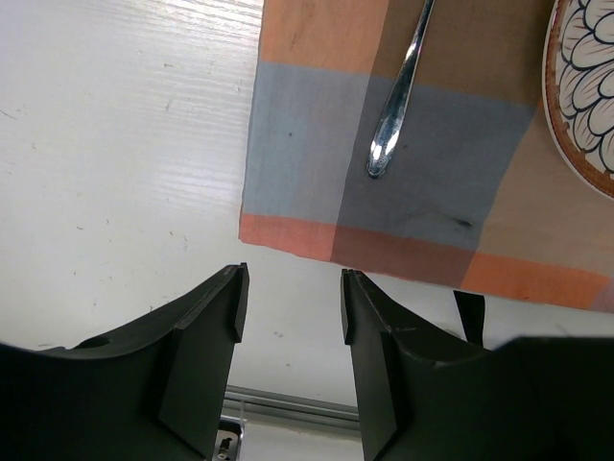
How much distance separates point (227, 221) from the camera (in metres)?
0.289

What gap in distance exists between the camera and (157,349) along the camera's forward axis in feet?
0.240

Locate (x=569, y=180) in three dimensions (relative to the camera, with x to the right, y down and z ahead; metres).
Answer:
(0.173, -0.036, 0.247)

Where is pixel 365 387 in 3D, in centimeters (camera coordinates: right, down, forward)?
(1.6, 4.2, 10.2)

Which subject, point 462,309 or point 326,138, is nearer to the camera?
point 326,138

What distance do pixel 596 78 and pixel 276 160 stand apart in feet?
0.640

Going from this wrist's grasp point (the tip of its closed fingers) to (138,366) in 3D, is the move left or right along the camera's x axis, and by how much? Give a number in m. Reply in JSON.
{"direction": "left", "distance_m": 0.023}

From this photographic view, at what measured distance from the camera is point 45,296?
343mm

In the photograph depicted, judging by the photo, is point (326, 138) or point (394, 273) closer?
point (326, 138)

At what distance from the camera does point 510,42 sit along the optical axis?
0.211 metres

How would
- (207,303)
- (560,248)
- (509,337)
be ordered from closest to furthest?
(207,303)
(560,248)
(509,337)

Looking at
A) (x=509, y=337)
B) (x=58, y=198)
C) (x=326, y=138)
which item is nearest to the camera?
(x=326, y=138)

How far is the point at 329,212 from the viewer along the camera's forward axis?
0.889 feet

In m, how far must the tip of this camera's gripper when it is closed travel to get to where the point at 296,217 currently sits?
0.127

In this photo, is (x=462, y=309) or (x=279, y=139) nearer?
(x=279, y=139)

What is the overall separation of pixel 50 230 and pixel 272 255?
0.185 m

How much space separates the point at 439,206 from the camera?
0.262 metres

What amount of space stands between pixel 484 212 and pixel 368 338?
20.3 cm

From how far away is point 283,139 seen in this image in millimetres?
250

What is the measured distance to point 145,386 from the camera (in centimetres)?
6.7

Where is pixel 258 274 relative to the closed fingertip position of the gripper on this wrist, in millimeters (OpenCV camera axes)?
(-34, 17, 163)

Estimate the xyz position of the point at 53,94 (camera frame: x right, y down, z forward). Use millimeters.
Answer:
(-171, -94, 250)

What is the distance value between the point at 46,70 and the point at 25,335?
10.55 inches

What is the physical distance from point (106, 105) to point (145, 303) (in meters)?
0.173

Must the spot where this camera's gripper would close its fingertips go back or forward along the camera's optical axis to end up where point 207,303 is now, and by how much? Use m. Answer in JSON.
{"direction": "back", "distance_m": 0.044}

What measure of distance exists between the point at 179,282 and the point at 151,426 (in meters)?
0.266

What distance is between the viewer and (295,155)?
0.254m
